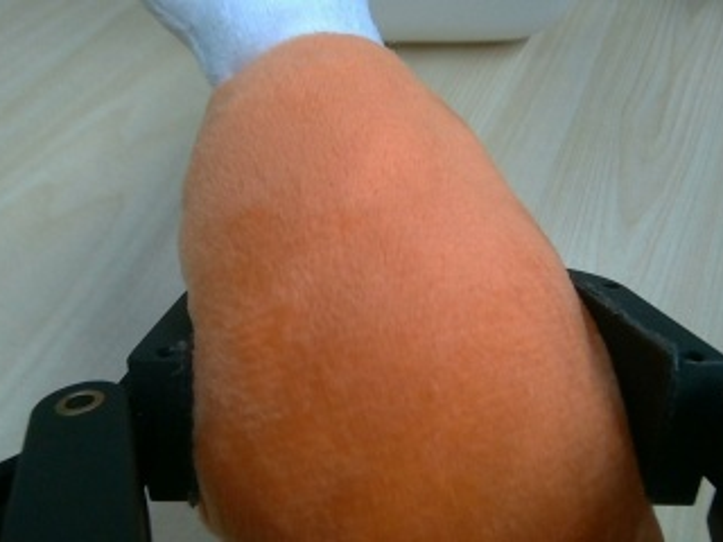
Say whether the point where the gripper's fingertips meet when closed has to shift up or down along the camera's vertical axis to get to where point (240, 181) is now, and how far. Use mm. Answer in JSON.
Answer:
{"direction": "up", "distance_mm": 20}

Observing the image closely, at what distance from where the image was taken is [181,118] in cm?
18.2

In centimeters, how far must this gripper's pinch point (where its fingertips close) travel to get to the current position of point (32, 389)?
10.8

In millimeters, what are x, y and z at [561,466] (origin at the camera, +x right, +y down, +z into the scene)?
(26, 25, 62)

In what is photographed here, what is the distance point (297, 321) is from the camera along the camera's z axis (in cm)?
6.4

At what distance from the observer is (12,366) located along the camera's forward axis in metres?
0.139

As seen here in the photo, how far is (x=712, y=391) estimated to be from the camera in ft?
0.215

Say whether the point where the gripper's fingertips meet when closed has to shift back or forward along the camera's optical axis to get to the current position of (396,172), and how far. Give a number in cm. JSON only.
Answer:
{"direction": "back", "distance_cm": 4.4}

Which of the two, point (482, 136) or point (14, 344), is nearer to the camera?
point (14, 344)

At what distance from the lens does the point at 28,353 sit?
0.463ft

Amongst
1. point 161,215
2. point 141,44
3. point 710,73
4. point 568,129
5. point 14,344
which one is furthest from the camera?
point 710,73

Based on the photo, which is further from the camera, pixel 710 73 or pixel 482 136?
pixel 710 73

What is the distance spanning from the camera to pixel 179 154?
0.176 meters

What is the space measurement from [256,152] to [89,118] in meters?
0.138

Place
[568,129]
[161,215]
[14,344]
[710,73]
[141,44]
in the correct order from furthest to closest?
1. [710,73]
2. [568,129]
3. [141,44]
4. [161,215]
5. [14,344]

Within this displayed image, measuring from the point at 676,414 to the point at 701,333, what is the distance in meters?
0.148

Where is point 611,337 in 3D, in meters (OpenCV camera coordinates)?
(0.039, 0.010, 0.077)

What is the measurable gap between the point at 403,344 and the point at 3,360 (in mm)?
134

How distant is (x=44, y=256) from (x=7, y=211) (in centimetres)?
2.1

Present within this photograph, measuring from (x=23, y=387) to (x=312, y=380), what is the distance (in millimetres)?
119

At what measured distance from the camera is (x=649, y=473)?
0.069 m

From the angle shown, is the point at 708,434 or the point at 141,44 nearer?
the point at 708,434

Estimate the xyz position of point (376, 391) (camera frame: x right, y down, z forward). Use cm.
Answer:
(0.2, 1.5, 6.1)

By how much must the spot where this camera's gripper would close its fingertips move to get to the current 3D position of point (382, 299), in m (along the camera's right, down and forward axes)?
(-0.006, -0.004, -0.050)

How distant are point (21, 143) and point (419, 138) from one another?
0.158m

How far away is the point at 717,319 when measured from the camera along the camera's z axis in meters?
0.190

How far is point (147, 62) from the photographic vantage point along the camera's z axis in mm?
190
